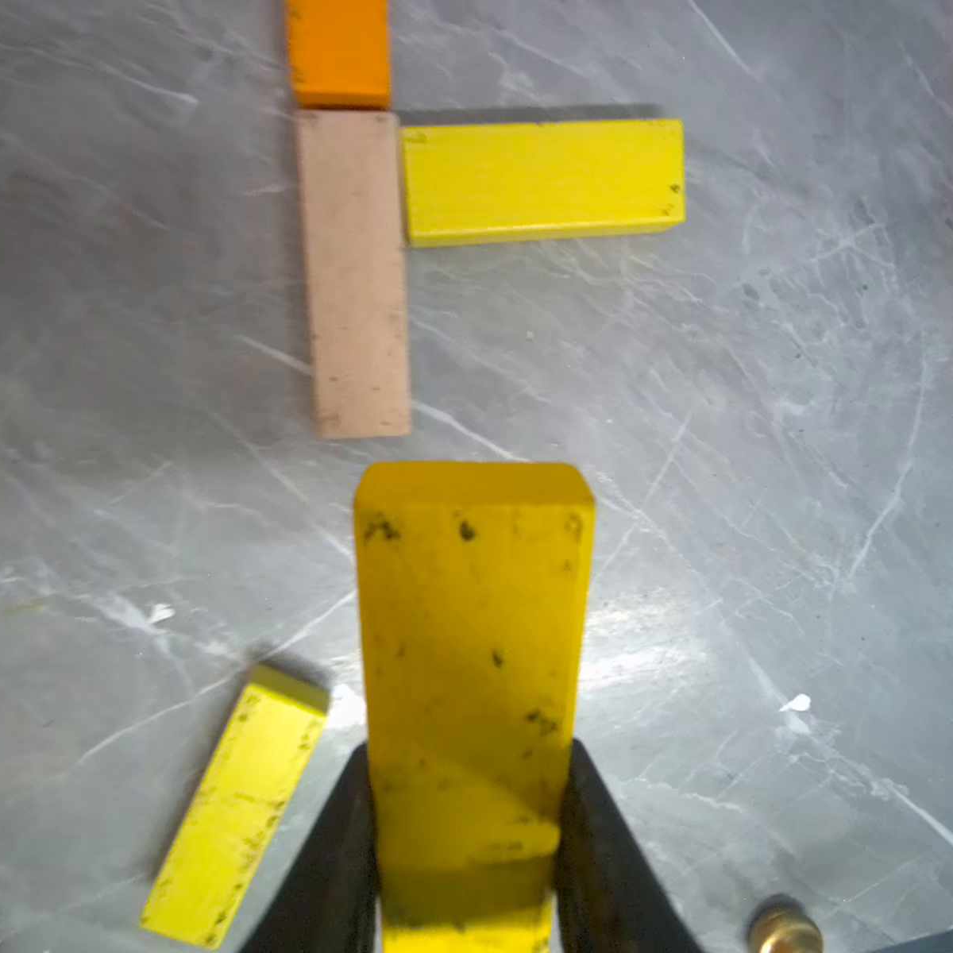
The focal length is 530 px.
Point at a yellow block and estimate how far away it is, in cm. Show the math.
Position in the image: (532, 180)
Edge pixels: (405, 187), (683, 176)
Size in the image = sqrt((683 - 405)^2 + (187 - 176)^2) = 278 px
Real size: about 8.8 cm
Distance = focal length * real size / size in the image = 530 * 8.8 / 278 = 16.8 cm
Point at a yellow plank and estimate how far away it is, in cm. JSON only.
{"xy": [474, 538], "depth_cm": 6.3}
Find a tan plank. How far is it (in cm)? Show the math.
Position in the image: (347, 144)
Edge pixels: (306, 275), (403, 271)
Size in the image = sqrt((403 - 306)^2 + (275 - 271)^2) = 97 px
Real size: about 2.9 cm
Distance = focal length * real size / size in the image = 530 * 2.9 / 97 = 15.8 cm
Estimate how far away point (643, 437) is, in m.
0.193
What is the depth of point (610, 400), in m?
0.190
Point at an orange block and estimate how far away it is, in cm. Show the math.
Position in the image: (337, 31)
Edge pixels: (289, 54), (388, 54)
Size in the image = 388 - 289 = 99 px
Real size: about 2.8 cm
Distance = focal length * real size / size in the image = 530 * 2.8 / 99 = 15.0 cm
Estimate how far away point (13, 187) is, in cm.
15.7
